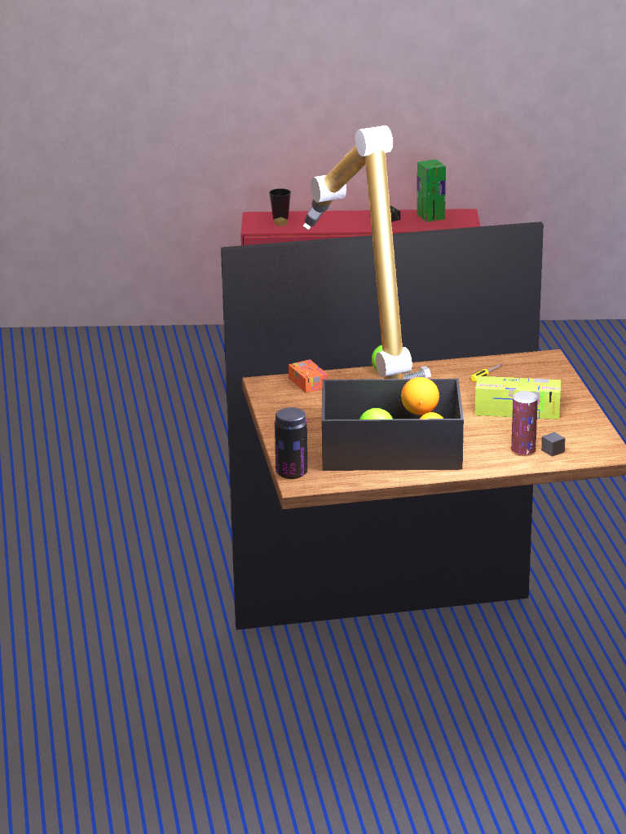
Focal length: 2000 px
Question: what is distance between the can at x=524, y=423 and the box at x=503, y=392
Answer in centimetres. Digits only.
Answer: 19

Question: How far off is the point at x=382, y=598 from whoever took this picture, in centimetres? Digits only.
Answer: 530

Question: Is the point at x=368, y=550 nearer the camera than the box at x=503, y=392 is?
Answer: no

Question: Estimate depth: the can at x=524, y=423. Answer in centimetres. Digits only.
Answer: 428

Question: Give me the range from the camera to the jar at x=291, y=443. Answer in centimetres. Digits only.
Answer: 420

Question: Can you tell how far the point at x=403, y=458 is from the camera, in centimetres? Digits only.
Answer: 426

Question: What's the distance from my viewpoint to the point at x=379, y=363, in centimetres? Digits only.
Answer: 446

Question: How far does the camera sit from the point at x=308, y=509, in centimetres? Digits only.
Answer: 514

